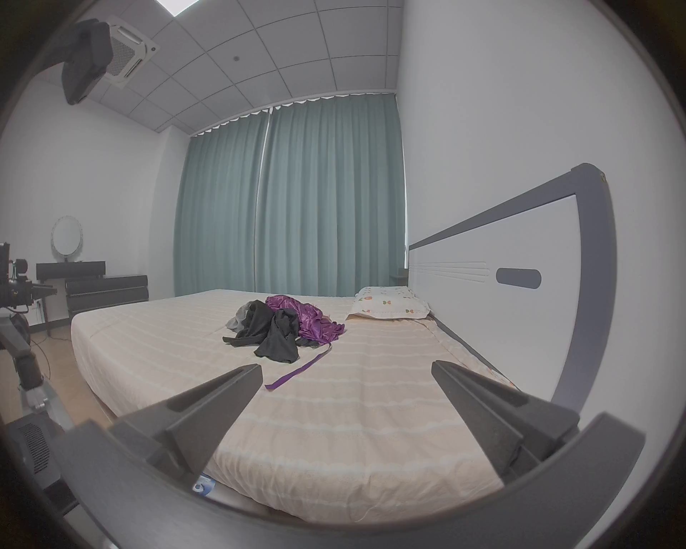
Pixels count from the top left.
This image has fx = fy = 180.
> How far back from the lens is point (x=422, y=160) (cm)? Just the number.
109.8
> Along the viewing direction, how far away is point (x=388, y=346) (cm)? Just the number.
62.6
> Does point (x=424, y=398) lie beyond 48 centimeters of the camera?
No
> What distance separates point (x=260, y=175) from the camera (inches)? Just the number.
78.9
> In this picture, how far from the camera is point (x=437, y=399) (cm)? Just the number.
32.7
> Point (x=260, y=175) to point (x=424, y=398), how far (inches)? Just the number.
99.7
